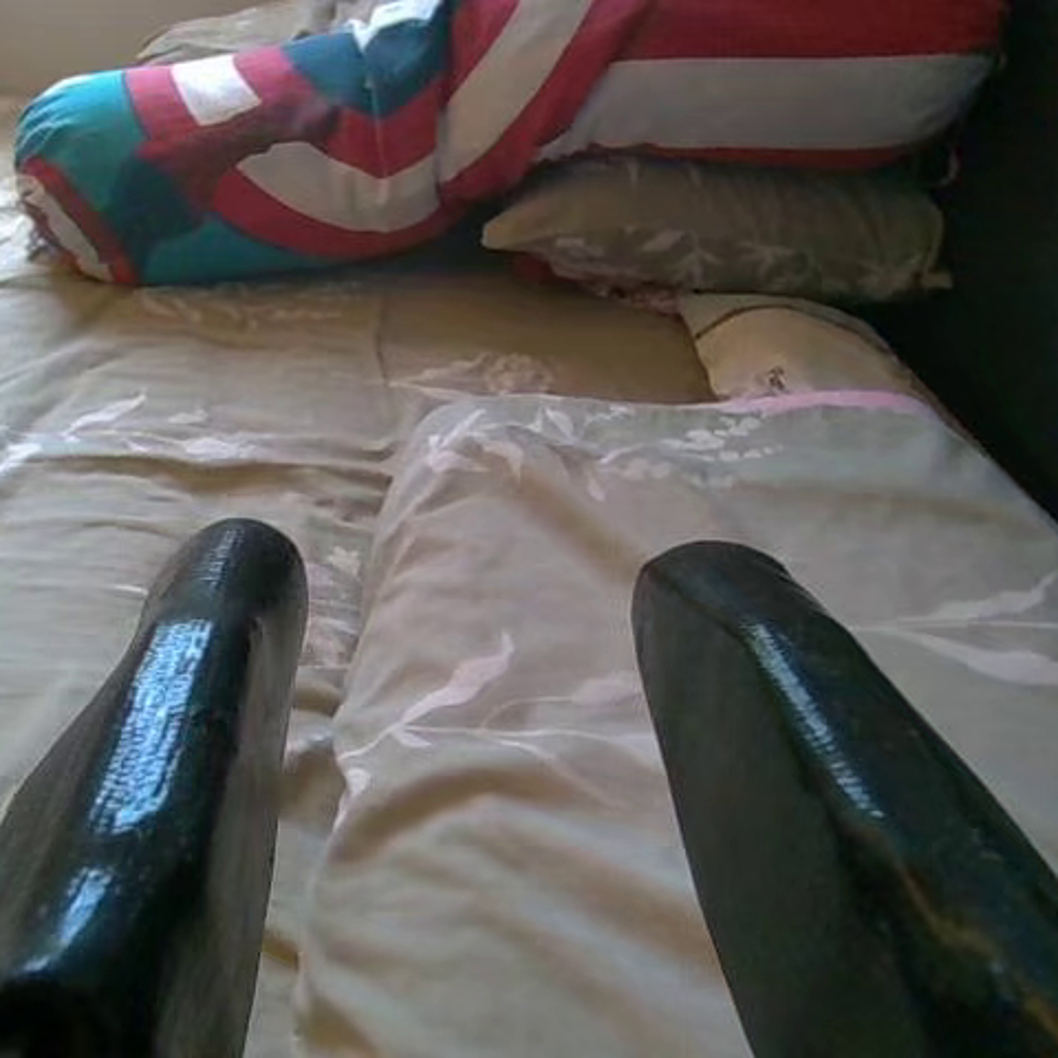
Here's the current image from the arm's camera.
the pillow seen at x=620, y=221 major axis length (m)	0.378
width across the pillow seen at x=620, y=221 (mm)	103
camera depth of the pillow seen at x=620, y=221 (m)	0.748
